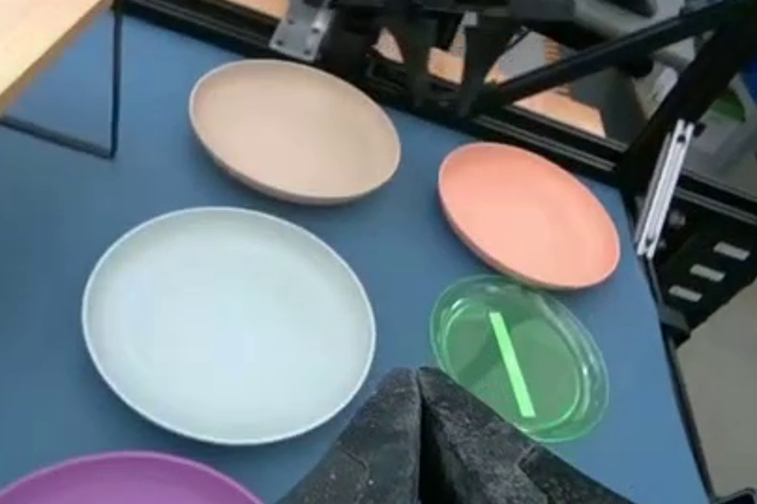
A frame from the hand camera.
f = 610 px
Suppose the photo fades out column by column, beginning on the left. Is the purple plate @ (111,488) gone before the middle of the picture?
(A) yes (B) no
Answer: A
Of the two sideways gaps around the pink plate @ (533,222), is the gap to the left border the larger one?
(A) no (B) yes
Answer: B
